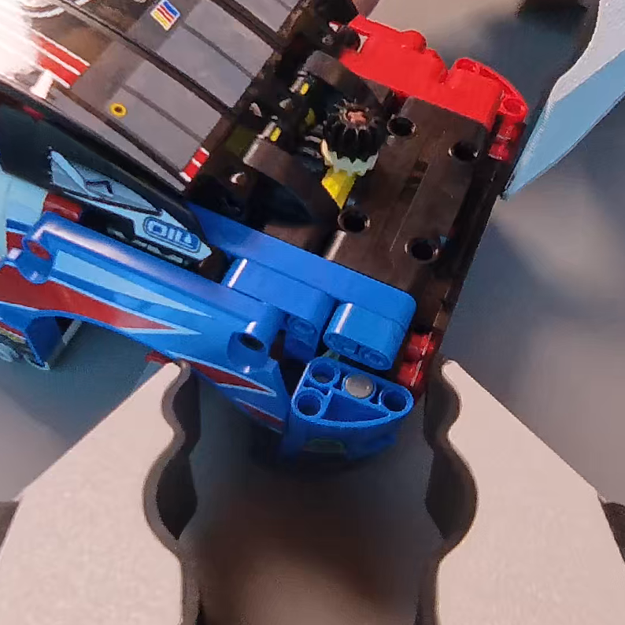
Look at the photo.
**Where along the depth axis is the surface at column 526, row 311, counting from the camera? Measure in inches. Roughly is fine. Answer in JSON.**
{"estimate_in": 8}

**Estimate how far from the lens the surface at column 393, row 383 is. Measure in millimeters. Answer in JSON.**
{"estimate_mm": 134}

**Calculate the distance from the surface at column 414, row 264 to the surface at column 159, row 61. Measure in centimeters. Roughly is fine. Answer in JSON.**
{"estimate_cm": 6}

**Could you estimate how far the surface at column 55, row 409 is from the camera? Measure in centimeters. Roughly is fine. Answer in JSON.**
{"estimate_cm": 16}

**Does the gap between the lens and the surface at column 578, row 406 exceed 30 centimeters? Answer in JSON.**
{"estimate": false}

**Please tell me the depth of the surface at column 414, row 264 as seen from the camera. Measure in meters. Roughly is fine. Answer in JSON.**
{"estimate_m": 0.14}

